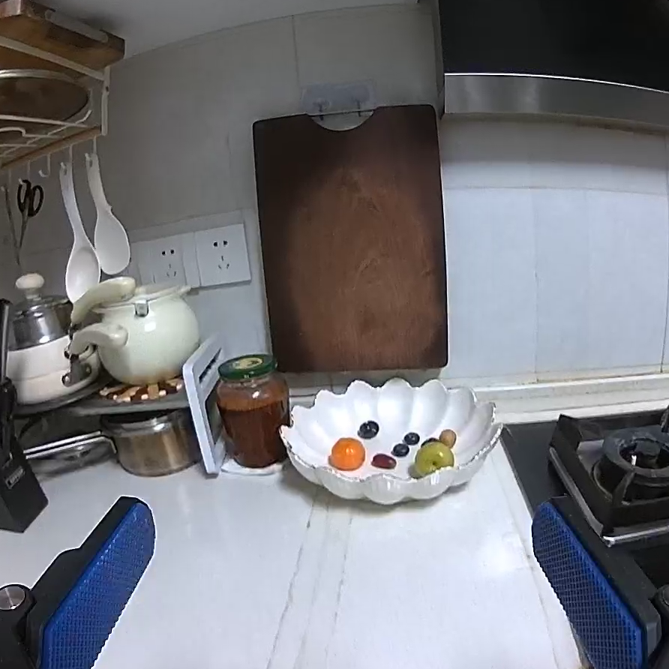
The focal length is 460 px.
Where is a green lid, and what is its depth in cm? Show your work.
Location: (254, 364)
Edge pixels: (219, 374), (275, 360)
Span in pixels = sqrt((275 - 219)**2 + (374 - 360)**2) = 58 px
Physical span ~ 7.9 cm
Depth = focal length * physical span / span in pixels = 460 * 7.9 / 58 = 62.7 cm
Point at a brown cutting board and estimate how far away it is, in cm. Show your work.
Location: (349, 205)
Edge pixels: (262, 247), (443, 235)
Span in pixels = sqrt((443 - 262)**2 + (247 - 235)**2) = 181 px
Physical span ~ 26.6 cm
Depth = focal length * physical span / span in pixels = 460 * 26.6 / 181 = 67.6 cm
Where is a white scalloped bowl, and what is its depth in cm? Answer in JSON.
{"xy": [429, 409], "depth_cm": 69.9}
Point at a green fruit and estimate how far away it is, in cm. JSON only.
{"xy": [433, 456], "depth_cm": 54.1}
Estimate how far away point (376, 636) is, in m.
0.349
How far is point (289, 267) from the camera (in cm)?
67.1
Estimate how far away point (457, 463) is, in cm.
59.0
